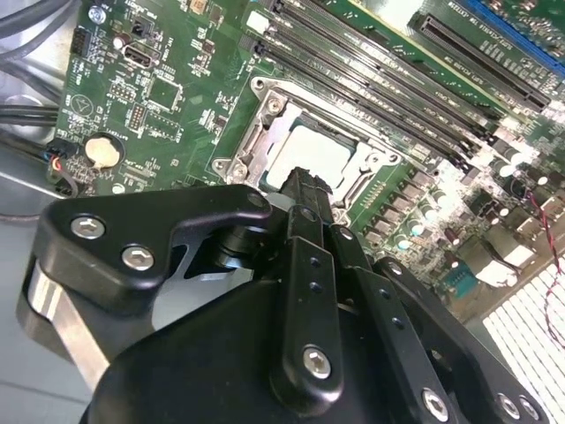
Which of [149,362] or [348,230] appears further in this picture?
[348,230]

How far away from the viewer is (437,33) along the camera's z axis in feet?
0.573

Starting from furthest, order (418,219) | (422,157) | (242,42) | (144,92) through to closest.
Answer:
1. (418,219)
2. (422,157)
3. (144,92)
4. (242,42)

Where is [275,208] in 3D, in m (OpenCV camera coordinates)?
(-0.002, -0.001, 0.121)

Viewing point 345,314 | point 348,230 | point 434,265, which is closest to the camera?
point 345,314

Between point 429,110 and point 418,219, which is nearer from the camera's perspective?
point 429,110

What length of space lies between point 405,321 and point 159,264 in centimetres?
5.9

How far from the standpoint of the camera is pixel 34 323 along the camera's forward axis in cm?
7.6

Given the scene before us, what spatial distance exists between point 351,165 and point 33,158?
0.686 feet

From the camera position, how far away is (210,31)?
0.180 metres

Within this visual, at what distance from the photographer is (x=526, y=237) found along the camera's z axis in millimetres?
234

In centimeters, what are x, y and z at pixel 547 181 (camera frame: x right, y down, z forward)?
(17.4, -1.9, 22.6)

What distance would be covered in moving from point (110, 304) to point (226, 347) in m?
0.024

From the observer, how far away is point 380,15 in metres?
0.177

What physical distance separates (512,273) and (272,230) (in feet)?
0.673

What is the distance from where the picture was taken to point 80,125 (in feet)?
0.676

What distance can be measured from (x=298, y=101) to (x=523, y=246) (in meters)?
0.172

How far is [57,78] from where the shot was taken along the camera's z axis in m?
0.205

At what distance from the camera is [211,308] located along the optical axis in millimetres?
73

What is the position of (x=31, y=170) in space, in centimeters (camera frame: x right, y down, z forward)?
(-16.2, -2.6, 22.5)

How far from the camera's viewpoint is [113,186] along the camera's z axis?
0.748 feet

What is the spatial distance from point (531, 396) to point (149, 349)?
0.088 m

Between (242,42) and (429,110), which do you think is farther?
(429,110)
